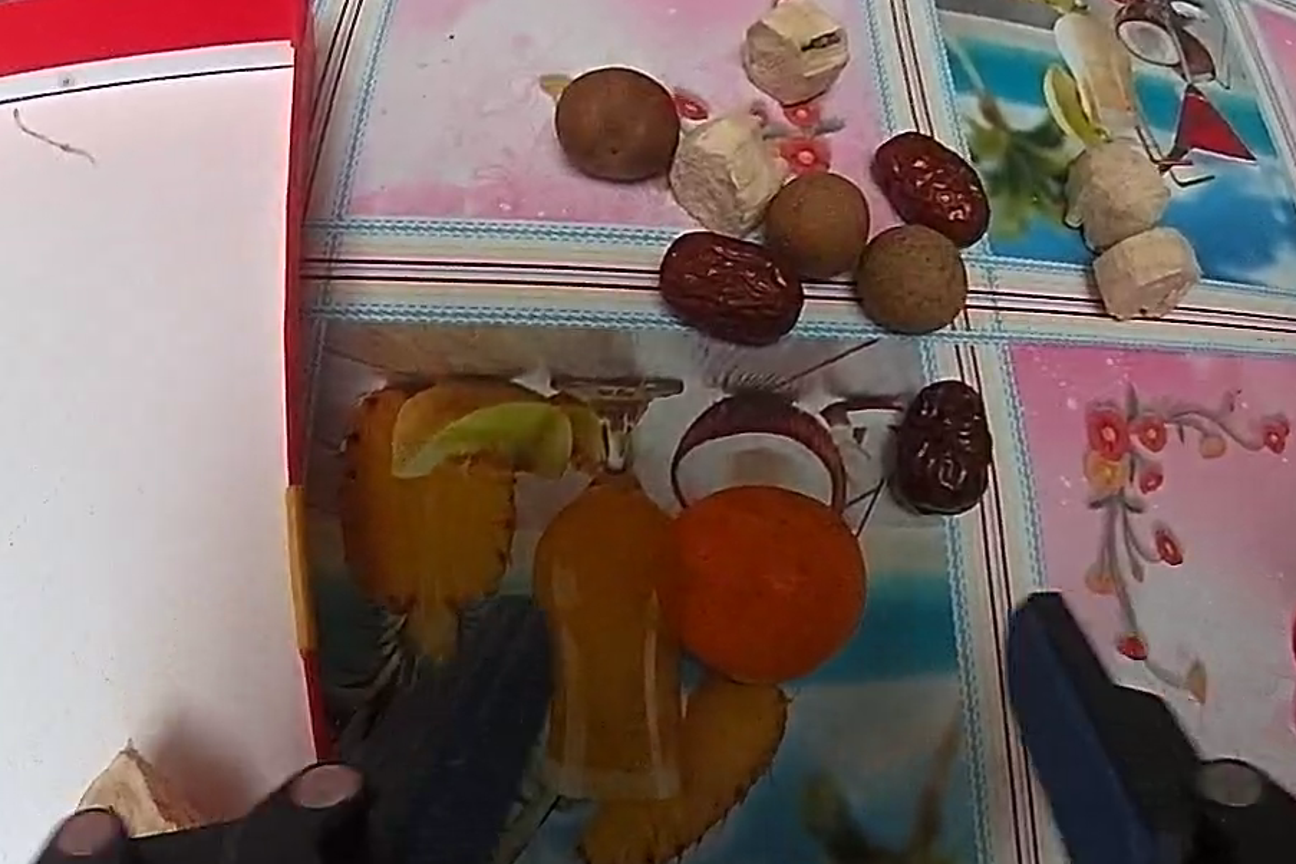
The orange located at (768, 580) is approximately 0.032 m in width.
